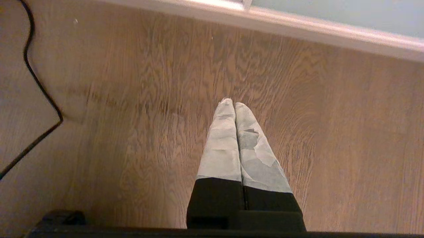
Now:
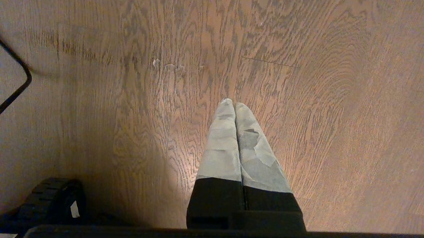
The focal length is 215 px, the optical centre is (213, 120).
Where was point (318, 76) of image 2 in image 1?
[290, 117]
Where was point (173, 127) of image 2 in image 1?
[174, 161]
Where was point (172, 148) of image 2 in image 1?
[172, 181]
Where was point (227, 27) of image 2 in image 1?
[218, 82]
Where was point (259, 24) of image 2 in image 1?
[242, 80]
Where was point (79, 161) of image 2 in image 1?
[86, 196]
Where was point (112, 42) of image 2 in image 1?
[131, 93]
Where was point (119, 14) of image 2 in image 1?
[139, 74]
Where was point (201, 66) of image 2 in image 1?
[199, 110]
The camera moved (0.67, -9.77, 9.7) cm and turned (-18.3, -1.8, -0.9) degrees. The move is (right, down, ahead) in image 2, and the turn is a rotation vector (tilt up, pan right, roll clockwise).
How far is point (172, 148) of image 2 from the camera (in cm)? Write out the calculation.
Same point in image 1: (172, 181)
Lens distortion: small
With the camera's turn undone = (172, 181) rotated by (18.3, 1.8, 0.9) degrees = (180, 110)
Shift in y = 110 - 148 = -38 px
Pixels from centre = 110 - 120 = -10 px
Depth = (focal length * move down - pixels from centre * move ahead) / shift = (215 * (-9.77) - (-10) * 9.7) / (-38) = (-2100.55 - (-97)) / (-38) = -2003.55 / (-38) = 52.7 cm
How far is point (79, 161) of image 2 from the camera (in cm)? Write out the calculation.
Same point in image 1: (86, 196)
Lens distortion: small
With the camera's turn undone = (86, 196) rotated by (18.3, 1.8, 0.9) degrees = (101, 122)
Shift in y = 122 - 161 = -39 px
Pixels from centre = 122 - 120 = 2 px
Depth = (focal length * move down - pixels from centre * move ahead) / shift = (215 * (-9.77) - 2 * 9.7) / (-39) = (-2100.55 - 19.4) / (-39) = -2119.95 / (-39) = 54.4 cm
